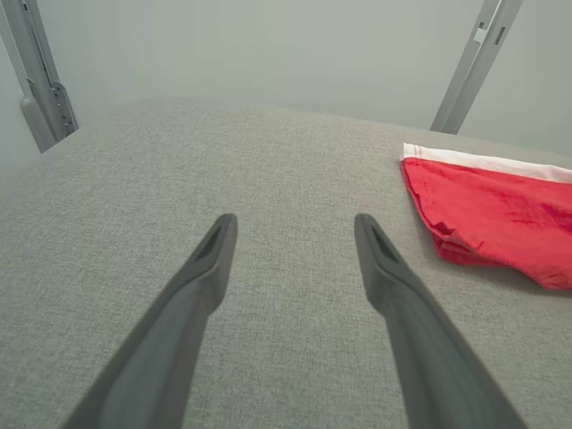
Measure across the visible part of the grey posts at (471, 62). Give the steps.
Actual size ≈ 7.5 cm
Edge pixels: (460, 57), (489, 71)
Apparent size = √((489 − 460)² + (71 − 57)²) = 32 px
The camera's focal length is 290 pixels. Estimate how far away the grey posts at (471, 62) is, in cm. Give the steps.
Depth = focal length × actual size / apparent size = 290 × 7.5 / 32 = 68.0 cm
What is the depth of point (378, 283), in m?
0.081
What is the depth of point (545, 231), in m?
0.229
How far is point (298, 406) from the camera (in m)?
0.148
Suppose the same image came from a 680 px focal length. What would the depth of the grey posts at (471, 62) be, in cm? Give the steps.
Depth = focal length × actual size / apparent size = 680 × 7.5 / 32 = 159.4 cm
